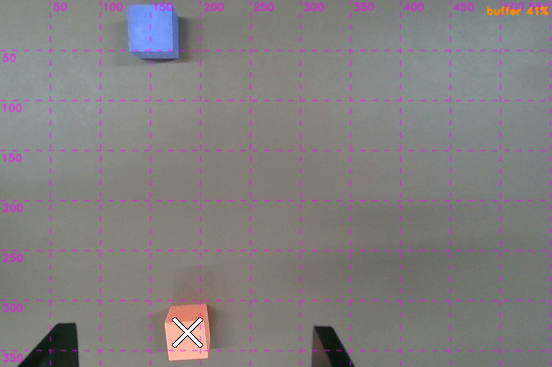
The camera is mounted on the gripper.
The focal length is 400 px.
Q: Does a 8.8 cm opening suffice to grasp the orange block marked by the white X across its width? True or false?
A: True.
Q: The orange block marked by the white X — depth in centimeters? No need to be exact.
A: About 60 cm from the camera.
